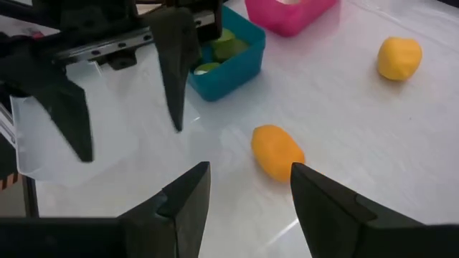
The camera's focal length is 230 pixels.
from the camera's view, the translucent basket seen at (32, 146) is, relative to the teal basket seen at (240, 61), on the left.
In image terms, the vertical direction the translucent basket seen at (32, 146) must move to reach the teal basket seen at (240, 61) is up.
